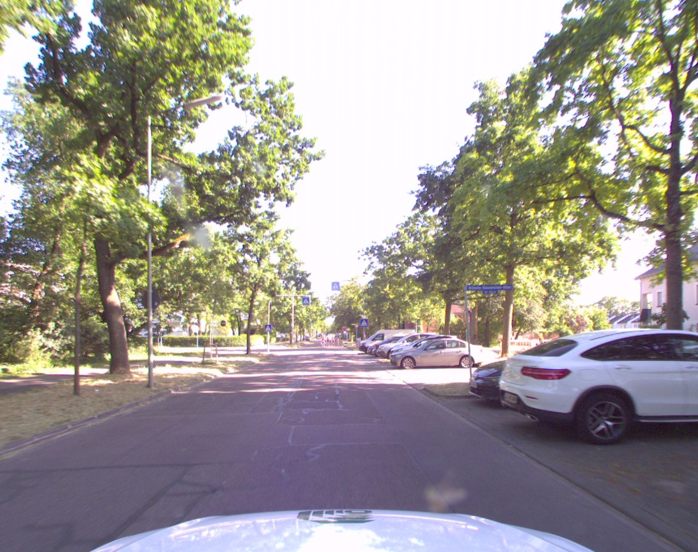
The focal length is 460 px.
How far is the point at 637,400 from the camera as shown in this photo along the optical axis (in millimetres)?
6545

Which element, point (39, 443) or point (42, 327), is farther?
point (42, 327)

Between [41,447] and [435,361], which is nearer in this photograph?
[41,447]

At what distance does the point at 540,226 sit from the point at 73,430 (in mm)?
19404

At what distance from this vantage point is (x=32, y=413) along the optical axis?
8.47 meters

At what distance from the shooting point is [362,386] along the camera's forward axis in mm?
13874

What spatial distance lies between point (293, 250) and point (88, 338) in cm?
1531

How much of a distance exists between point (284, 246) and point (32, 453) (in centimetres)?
2962

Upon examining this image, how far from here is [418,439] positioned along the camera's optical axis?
6560 millimetres

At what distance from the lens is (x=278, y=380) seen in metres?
16.3

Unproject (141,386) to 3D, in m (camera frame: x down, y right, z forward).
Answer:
(3.22, -6.16, 12.98)

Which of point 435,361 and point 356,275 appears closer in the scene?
point 435,361

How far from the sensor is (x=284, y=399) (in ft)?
36.2

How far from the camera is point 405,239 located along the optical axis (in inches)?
1355

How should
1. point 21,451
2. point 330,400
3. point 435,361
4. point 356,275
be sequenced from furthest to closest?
point 356,275 > point 435,361 > point 330,400 > point 21,451

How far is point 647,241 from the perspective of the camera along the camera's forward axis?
1628 cm

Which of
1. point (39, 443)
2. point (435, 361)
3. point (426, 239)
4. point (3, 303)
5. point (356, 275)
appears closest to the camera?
point (39, 443)

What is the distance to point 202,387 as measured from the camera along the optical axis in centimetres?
1435

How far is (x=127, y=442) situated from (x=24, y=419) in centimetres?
290

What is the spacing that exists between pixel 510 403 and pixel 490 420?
3.84 ft

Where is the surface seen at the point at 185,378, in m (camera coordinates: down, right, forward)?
(3.58, -5.77, 15.54)

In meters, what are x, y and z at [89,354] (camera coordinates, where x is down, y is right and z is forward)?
(4.47, -15.03, 25.44)

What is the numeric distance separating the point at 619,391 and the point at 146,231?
445 inches
